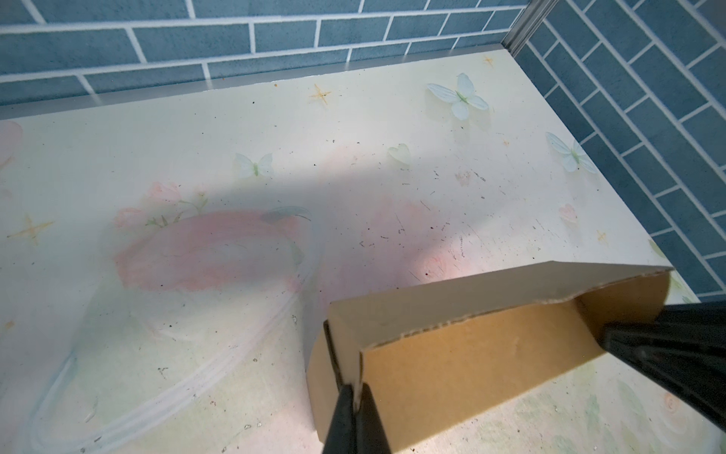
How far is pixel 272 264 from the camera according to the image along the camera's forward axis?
0.266 m

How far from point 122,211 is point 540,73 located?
791 mm

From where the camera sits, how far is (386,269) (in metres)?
0.297

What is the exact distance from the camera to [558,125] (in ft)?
1.636

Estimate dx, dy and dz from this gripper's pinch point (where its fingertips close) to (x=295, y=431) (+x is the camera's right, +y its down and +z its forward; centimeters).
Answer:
(-5.0, 9.9, 12.8)

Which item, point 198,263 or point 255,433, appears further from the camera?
point 198,263

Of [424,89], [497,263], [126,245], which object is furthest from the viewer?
[424,89]

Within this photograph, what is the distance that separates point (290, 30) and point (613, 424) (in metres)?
0.620

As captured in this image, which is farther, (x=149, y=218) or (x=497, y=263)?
(x=497, y=263)

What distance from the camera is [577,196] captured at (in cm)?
44.0

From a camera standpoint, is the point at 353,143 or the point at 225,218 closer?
the point at 225,218

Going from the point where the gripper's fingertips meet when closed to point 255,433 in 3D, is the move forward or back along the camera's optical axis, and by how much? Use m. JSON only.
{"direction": "forward", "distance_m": 0.121}

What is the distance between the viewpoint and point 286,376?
0.235 meters

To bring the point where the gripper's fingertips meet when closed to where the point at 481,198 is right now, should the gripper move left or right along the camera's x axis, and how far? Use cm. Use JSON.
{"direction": "right", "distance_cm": 19.1}

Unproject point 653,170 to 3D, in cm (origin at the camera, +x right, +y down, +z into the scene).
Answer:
(56.1, -13.6, 47.7)

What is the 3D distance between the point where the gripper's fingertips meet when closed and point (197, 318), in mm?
198

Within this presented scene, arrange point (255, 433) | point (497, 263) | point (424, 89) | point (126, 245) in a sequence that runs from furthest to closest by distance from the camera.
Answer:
1. point (424, 89)
2. point (497, 263)
3. point (126, 245)
4. point (255, 433)

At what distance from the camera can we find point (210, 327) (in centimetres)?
23.2

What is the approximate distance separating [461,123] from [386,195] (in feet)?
0.681

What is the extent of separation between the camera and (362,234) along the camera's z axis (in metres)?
0.304

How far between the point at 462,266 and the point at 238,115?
1.091 ft

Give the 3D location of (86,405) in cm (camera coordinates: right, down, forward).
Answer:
(-20.5, 11.2, 19.4)

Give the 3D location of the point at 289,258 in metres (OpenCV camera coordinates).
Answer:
(-0.068, 0.012, 0.272)

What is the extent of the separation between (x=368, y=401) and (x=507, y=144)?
489mm

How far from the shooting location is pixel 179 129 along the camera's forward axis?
28.9cm

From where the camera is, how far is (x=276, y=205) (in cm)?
28.8

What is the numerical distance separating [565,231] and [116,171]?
595 mm
